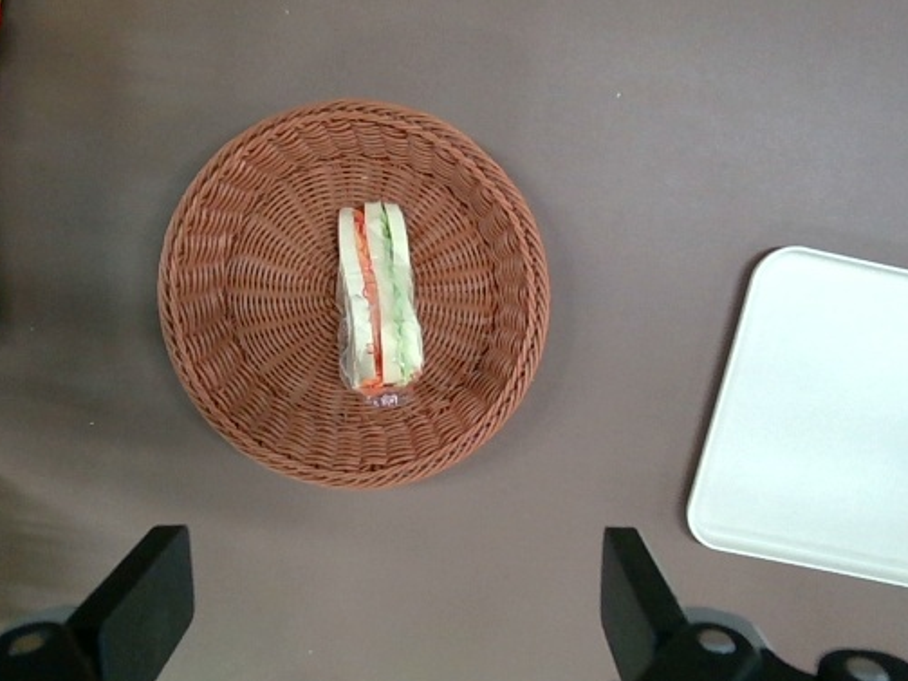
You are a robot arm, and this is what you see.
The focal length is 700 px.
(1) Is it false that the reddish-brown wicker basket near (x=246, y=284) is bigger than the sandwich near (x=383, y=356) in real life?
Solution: no
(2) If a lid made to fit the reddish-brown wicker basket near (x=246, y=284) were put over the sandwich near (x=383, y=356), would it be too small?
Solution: no
